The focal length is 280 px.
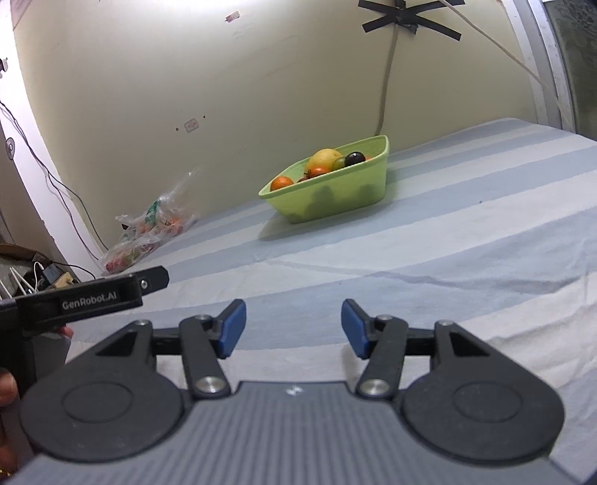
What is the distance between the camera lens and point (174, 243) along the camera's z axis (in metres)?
0.576

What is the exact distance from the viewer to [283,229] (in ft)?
1.202

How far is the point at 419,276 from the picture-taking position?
18.2 cm

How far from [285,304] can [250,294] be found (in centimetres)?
5.0

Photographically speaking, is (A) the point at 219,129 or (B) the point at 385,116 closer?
(B) the point at 385,116

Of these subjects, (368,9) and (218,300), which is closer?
(218,300)

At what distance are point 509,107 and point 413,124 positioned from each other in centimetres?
23.7

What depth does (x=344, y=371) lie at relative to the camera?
0.146m

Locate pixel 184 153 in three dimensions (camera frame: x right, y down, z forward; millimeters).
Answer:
(-253, -202, 591)

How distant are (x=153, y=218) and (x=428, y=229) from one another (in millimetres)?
609

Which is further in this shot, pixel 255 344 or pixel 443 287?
pixel 255 344

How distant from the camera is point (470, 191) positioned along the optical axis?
9.49 inches

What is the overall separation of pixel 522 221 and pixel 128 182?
2.673ft

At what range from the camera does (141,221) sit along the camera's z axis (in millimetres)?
624

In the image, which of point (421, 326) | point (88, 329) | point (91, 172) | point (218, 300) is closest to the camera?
point (421, 326)

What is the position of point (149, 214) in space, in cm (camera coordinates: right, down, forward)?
(-35.0, -6.3, 61.6)

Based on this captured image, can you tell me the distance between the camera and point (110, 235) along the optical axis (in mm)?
765

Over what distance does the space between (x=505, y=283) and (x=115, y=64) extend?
2.721 ft

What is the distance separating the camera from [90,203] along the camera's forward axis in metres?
0.718

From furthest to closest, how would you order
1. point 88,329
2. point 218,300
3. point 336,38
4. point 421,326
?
1. point 336,38
2. point 88,329
3. point 218,300
4. point 421,326

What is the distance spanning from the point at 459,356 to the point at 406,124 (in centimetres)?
51.6

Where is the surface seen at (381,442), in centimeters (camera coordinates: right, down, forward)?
(1.6, 3.7, 3.9)

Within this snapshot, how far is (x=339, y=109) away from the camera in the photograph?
0.491 m
